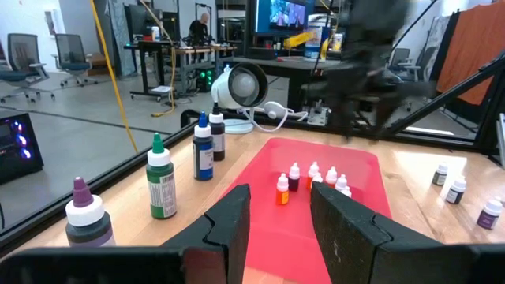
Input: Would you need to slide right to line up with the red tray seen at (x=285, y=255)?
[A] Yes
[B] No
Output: A
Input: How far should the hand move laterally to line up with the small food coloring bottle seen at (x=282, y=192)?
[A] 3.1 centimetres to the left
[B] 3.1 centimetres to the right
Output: B
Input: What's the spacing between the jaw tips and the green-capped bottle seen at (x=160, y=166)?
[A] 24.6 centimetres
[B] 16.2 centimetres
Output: A
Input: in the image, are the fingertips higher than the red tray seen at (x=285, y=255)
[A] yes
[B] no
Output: A
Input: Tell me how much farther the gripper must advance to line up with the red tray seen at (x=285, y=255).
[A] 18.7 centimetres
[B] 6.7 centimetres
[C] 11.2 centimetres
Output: C
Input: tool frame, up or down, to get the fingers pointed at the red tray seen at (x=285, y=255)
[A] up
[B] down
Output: B
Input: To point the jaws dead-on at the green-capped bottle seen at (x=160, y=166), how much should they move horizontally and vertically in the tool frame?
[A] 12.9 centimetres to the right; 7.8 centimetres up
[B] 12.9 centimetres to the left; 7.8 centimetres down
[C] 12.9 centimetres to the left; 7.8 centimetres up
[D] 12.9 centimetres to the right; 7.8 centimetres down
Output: B
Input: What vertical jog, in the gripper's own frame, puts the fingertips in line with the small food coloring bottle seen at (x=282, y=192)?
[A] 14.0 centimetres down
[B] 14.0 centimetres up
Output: A
